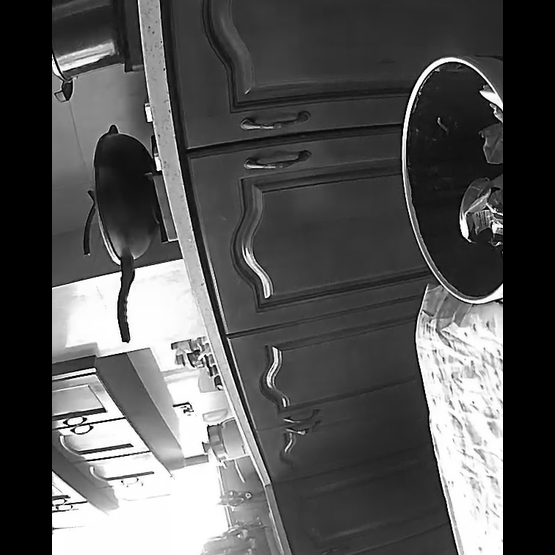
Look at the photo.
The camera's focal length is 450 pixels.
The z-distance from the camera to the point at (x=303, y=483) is 164 cm.
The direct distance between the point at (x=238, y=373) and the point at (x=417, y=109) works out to 88 cm.
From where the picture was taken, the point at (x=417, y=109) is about 39 cm away.
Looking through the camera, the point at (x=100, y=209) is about 95 cm away.
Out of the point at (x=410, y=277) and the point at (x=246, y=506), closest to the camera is the point at (x=410, y=277).
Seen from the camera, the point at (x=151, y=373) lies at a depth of 199 cm.
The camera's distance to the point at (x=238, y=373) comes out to 114 cm.
